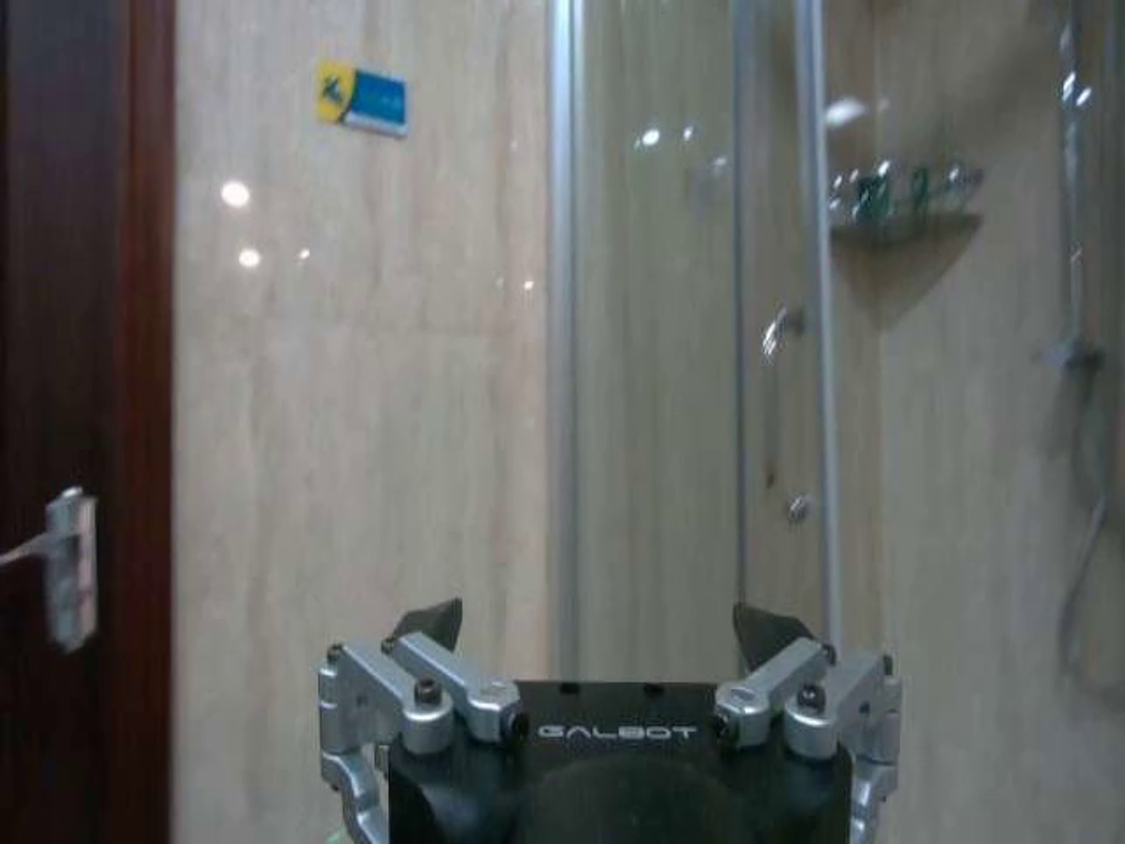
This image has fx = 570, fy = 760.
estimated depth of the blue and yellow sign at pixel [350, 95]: 80.7 cm
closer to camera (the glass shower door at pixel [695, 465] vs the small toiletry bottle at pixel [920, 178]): the glass shower door
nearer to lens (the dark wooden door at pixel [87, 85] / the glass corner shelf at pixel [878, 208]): the dark wooden door
